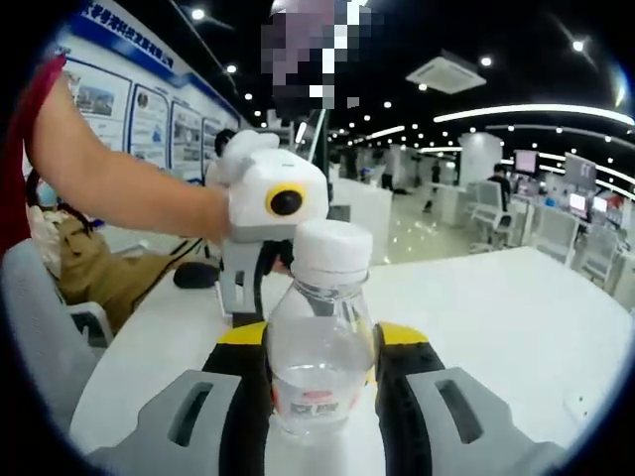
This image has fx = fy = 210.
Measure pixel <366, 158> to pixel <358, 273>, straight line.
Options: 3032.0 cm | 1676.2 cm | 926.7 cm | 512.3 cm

512.3 cm

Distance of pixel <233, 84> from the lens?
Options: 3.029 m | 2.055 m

3.029 m

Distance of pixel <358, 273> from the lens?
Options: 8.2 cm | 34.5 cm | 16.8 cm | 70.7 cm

8.2 cm

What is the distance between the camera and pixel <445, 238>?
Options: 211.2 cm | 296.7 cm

296.7 cm

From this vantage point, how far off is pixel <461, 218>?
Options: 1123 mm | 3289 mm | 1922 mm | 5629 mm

3289 mm

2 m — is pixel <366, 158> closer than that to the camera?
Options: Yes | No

No

